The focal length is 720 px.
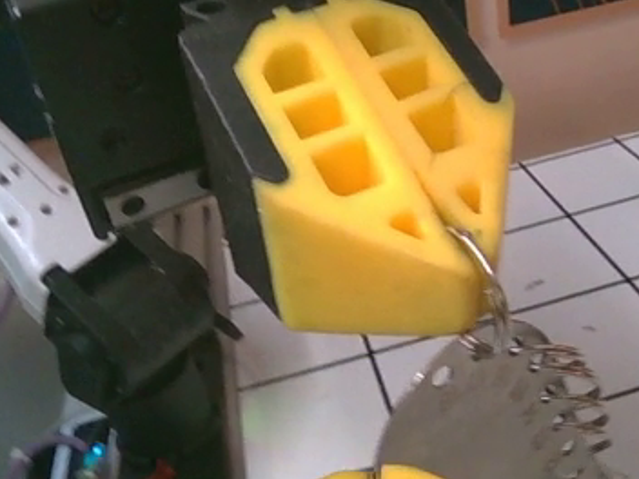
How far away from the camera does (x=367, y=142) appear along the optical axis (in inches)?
4.79

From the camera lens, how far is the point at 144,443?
1.436 ft

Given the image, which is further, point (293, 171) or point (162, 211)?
point (162, 211)

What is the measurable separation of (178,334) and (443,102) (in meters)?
0.302

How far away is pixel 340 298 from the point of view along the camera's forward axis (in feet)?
0.404

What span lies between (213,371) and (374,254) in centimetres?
41.6

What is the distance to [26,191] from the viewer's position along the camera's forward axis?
1.329 ft

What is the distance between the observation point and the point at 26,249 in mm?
390

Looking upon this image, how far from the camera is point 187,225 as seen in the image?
2.225 feet

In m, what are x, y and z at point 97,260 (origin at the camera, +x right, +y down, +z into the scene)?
(-0.121, 0.011, 0.399)

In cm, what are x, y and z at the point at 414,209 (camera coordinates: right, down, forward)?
(1.5, -0.5, 11.5)

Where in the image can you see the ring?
(489, 267)

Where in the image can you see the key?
(505, 412)

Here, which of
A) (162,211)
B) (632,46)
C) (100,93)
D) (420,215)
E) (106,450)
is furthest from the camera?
(632,46)

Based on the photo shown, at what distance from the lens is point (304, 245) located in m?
0.118

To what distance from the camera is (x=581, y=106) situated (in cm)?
75.2

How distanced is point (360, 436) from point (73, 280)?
0.653 feet

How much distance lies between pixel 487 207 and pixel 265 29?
5.2cm

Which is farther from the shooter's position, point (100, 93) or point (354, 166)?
point (100, 93)
